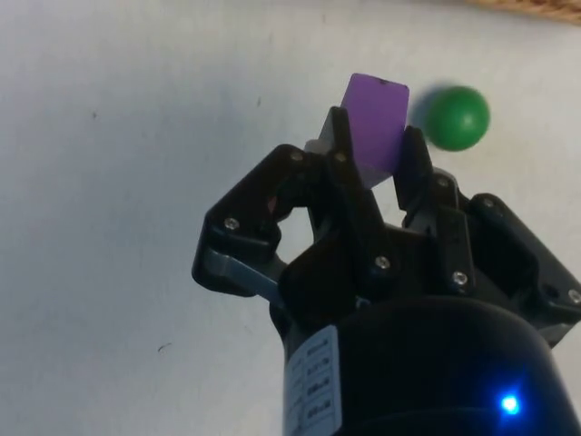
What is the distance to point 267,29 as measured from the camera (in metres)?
0.36

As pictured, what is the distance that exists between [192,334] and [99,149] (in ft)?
0.62

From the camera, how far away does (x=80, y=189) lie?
0.42m

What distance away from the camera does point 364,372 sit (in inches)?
4.29

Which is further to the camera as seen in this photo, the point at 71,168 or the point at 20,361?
the point at 20,361

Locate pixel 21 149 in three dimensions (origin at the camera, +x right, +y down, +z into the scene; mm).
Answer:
(-193, -56, 397)

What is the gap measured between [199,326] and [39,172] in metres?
0.19

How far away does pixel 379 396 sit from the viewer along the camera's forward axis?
0.341 feet

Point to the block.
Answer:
(374, 136)

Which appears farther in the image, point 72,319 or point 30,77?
point 72,319

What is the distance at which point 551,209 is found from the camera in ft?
1.48

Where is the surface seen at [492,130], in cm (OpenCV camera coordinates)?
(14.8, -7.2, 41.0)

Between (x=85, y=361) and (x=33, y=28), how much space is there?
0.29 meters

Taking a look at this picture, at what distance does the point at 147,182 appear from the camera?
416 mm

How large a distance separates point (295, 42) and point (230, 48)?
1.71 inches

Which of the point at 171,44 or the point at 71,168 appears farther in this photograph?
the point at 71,168

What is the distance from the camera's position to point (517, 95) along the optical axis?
1.302 ft

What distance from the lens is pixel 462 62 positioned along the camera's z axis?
381 millimetres
